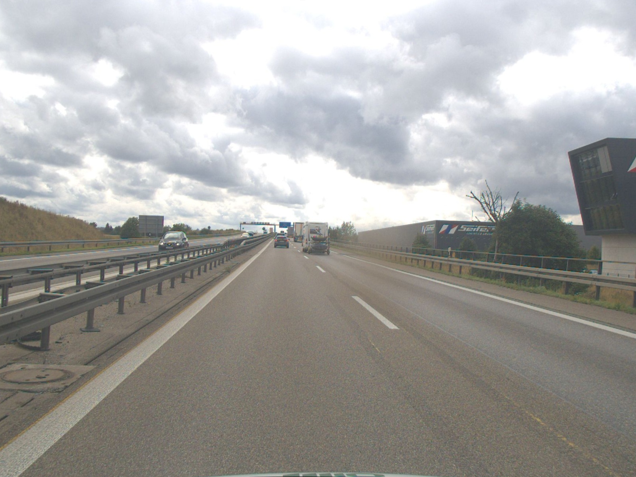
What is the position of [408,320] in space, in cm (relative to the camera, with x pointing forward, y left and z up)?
(1186, -166, -144)

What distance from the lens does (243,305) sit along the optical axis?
1412cm

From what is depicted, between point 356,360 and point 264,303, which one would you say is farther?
point 264,303

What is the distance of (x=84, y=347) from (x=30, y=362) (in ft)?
3.74

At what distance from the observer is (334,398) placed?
606 cm

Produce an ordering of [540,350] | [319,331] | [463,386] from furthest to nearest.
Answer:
[319,331] > [540,350] > [463,386]

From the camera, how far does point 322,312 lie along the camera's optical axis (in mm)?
13057

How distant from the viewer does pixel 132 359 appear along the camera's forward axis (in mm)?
7843

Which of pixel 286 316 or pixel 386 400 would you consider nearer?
pixel 386 400

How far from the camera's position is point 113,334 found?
9884mm

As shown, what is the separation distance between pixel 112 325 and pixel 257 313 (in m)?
3.02

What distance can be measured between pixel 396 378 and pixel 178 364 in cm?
256

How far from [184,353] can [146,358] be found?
1.75 ft

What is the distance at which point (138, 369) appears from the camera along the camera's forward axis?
726 centimetres

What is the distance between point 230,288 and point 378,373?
11701mm

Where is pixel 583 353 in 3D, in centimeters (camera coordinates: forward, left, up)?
(888, -362, -150)

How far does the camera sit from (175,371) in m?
7.22

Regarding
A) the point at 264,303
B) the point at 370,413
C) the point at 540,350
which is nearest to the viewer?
the point at 370,413

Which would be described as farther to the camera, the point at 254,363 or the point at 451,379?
the point at 254,363

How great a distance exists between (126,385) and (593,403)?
457 cm

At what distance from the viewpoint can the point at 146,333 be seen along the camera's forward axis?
10.1 metres

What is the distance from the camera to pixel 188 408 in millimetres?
5696

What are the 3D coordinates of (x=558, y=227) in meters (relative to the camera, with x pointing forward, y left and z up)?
(33.74, -12.51, 0.51)
